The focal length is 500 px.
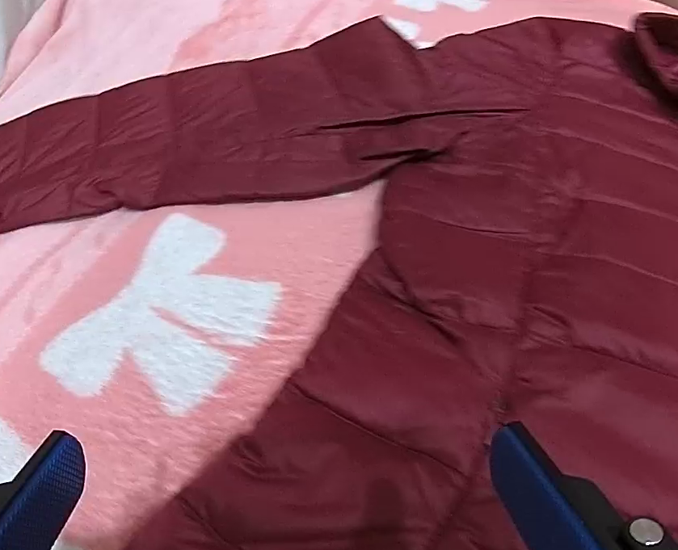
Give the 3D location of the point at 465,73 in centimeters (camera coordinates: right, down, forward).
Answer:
(9.7, -14.9, 34.0)

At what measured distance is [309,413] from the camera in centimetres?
17.9

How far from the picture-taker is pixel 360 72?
34.1 cm

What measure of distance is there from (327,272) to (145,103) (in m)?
0.224

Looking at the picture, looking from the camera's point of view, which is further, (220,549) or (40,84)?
(40,84)

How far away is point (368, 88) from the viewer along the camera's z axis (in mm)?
331

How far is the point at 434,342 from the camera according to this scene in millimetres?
201

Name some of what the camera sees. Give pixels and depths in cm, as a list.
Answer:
- maroon quilted jacket (591, 325): 19.7 cm

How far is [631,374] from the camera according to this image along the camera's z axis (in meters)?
0.177

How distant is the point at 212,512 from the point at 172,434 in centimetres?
5.4

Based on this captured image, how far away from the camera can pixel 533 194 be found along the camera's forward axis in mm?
260

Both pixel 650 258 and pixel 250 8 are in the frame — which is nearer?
pixel 650 258

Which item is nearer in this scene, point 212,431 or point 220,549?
point 220,549

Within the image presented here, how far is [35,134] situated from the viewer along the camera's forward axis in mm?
342

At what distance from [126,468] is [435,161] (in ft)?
0.758

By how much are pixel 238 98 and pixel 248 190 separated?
0.100 metres

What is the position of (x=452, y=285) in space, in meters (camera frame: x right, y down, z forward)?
(0.051, 0.005, 0.220)

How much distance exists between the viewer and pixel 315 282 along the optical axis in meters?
0.245
